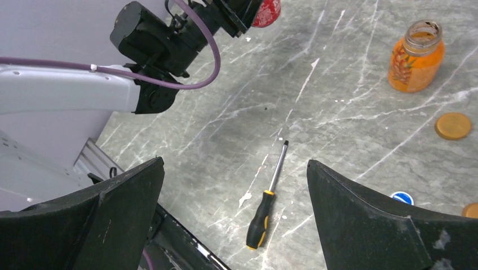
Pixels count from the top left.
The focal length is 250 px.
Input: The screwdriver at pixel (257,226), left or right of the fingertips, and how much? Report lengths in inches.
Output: Right: 1.2 inches
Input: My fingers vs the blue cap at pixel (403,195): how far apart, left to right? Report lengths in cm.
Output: Right: 23.6 centimetres
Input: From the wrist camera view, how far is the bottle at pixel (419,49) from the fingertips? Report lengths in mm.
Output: 305 millimetres
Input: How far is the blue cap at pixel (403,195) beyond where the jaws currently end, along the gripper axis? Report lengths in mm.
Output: 76 millimetres
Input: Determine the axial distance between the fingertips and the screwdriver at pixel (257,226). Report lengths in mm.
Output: 65 millimetres
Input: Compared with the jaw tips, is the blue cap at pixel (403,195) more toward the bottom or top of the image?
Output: Bottom
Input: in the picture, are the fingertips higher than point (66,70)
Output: No
